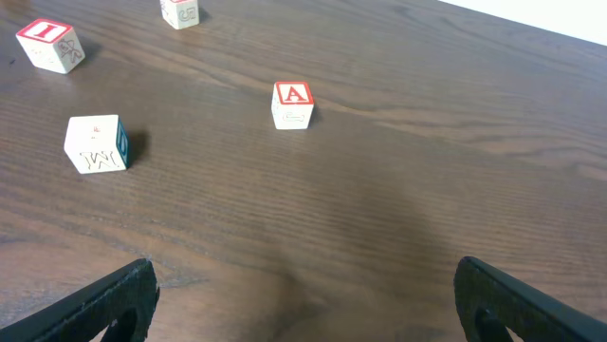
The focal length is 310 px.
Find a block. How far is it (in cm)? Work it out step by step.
Position in the image: (47, 38)
Edge pixels: (30, 59), (74, 32)
Size in pixels = √((74 − 30)² + (59 − 32)²) = 52 px
Actual size ≈ 4.3 cm
Distance = focal length × actual size / size in pixels = 310 × 4.3 / 52 = 25.6 cm
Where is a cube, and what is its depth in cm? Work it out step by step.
Position in the image: (291, 98)
Edge pixels: (292, 82), (292, 128)
Size in pixels = 128 − 82 = 46 px
Actual size ≈ 4.0 cm
Distance = focal length × actual size / size in pixels = 310 × 4.0 / 46 = 27.0 cm
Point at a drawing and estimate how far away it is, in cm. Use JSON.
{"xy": [66, 44], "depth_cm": 26.1}
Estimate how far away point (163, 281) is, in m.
0.187
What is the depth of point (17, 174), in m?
0.210
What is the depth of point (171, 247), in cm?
20.0
